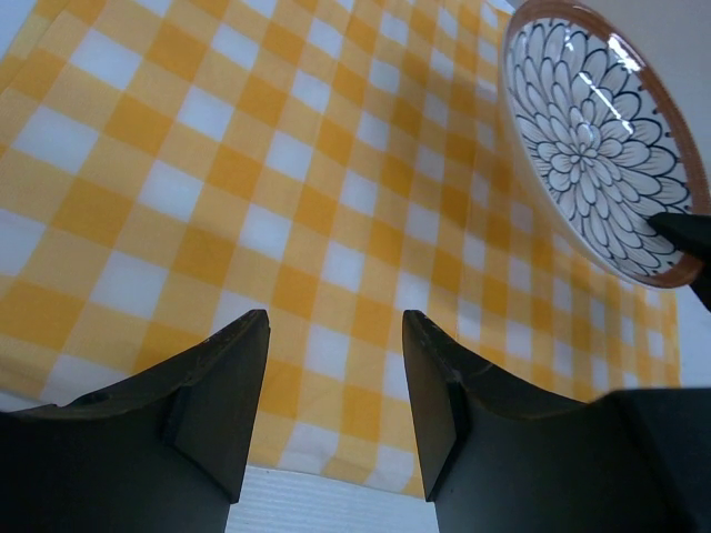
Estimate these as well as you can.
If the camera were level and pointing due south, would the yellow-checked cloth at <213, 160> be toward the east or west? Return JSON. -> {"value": "east"}
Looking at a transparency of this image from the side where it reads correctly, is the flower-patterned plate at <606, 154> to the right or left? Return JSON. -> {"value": "right"}
